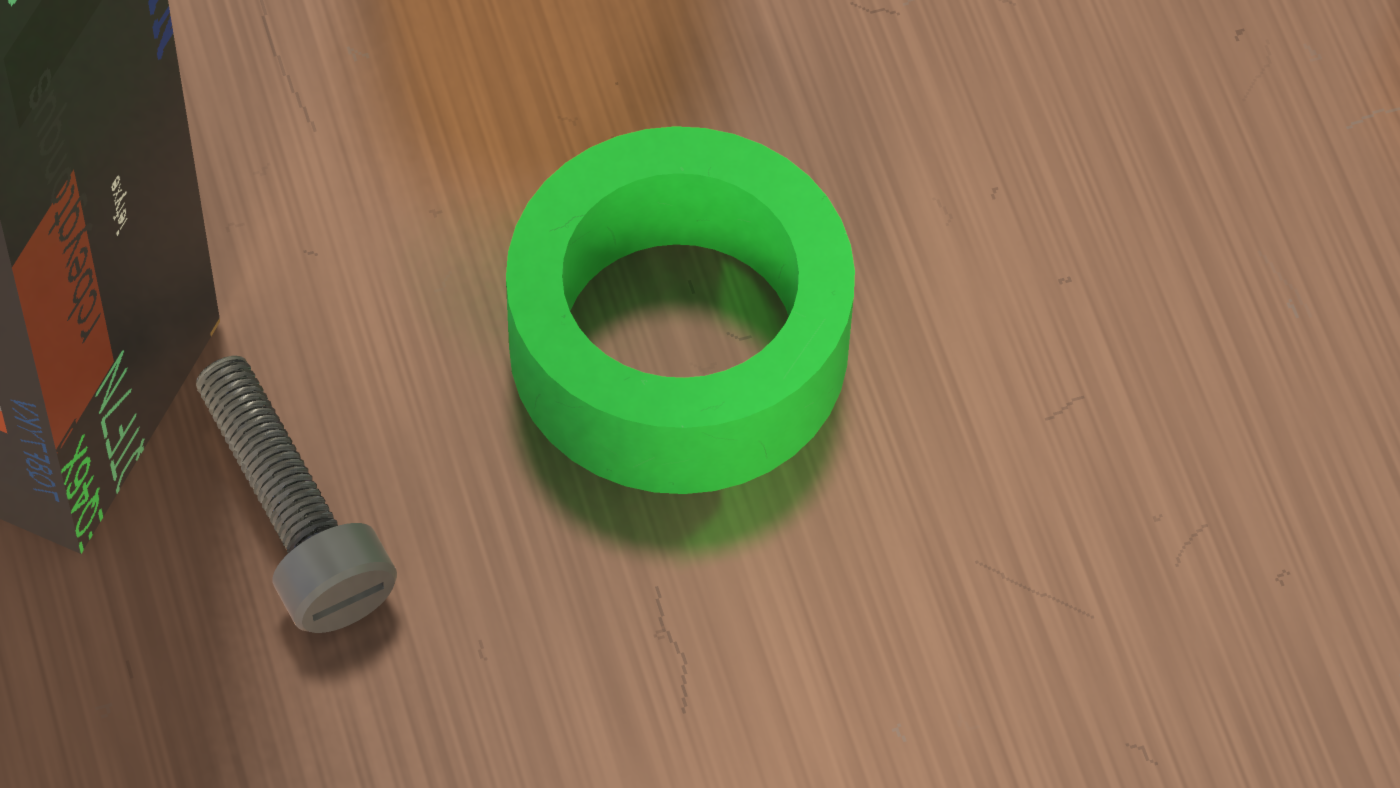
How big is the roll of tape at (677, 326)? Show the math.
Real size ≈ 5.1 cm
Opposite edges: (668, 492), (688, 127)
Size in pixels = √((688 - 668)² + (492 - 127)²) = 366 px
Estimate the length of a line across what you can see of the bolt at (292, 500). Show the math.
Real size ≈ 4.1 cm
Opposite edges: (216, 361), (358, 619)
Size in pixels = √((358 - 216)² + (619 - 361)²) = 294 px
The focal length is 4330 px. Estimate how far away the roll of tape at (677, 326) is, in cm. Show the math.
Depth = focal length × real size / size in pixels = 4330 × 5.1 / 366 = 60.3 cm
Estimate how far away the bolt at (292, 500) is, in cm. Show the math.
Depth = focal length × real size / size in pixels = 4330 × 4.1 / 294 = 60.4 cm
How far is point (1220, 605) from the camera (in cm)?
58.3
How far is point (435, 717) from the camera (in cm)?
57.3
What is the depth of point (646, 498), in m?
0.589
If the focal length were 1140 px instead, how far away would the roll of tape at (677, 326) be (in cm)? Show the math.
Depth = focal length × real size / size in pixels = 1140 × 5.1 / 366 = 15.9 cm
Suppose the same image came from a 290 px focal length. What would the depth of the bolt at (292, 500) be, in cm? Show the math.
Depth = focal length × real size / size in pixels = 290 × 4.1 / 294 = 4.0 cm
